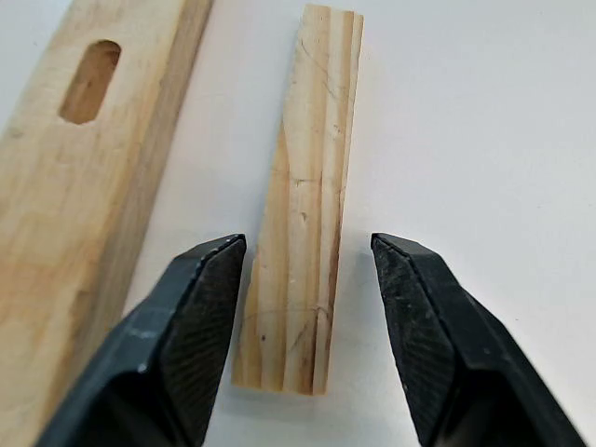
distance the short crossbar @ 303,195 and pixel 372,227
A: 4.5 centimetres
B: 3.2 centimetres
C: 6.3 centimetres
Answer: B
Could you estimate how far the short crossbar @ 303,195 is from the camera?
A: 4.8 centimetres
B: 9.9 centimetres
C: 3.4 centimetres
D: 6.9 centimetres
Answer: B
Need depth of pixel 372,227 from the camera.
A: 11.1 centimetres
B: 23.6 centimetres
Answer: A
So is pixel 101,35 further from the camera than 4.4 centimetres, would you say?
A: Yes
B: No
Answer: A
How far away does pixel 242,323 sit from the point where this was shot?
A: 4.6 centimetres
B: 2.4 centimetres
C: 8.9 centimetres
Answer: C
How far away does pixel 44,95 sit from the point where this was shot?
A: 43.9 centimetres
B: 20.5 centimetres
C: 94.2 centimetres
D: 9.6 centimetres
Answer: D
